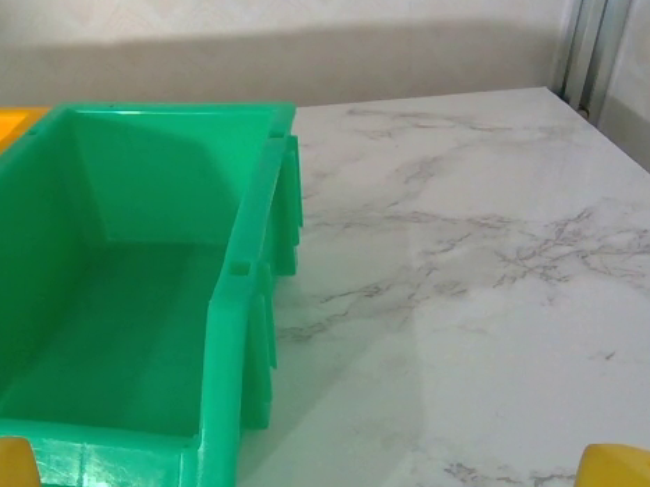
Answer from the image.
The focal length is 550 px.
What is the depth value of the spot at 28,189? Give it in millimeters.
230 millimeters

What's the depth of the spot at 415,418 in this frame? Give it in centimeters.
21.0 centimeters

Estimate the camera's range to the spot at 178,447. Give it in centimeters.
14.9 centimeters

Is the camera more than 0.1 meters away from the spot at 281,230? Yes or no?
yes

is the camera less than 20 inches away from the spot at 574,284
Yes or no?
yes

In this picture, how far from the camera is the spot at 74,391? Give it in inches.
8.6 inches

